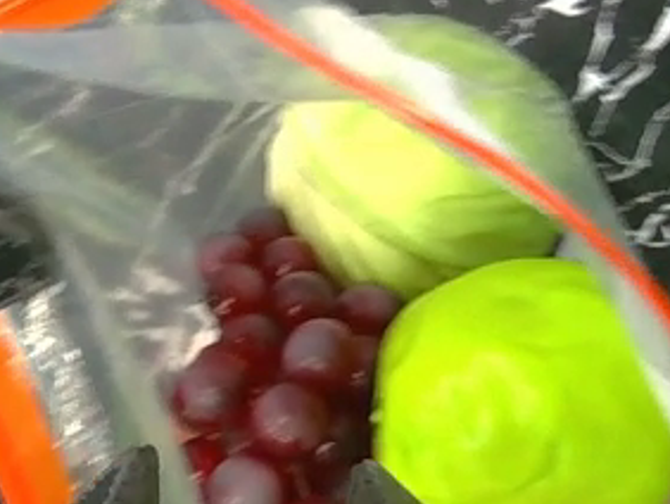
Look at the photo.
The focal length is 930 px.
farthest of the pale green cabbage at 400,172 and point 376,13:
point 376,13
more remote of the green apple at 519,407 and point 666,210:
point 666,210
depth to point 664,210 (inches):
13.7
